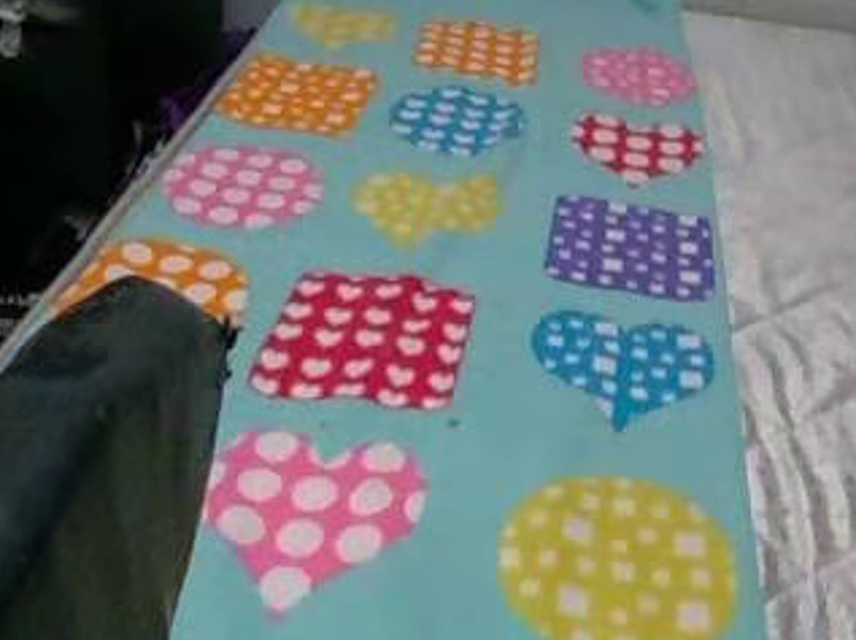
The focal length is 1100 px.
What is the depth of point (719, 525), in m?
0.631
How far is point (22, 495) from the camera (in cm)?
6.4
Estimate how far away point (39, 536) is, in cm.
6.4
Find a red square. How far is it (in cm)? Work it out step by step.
Position in the image: (379, 341)
Edge pixels: (271, 331), (465, 346)
Size in pixels = √((465 - 271)² + (346 - 331)²) = 195 px
Real size ≈ 13.0 cm
Depth = focal length × real size / size in pixels = 1100 × 13.0 / 195 = 73.3 cm
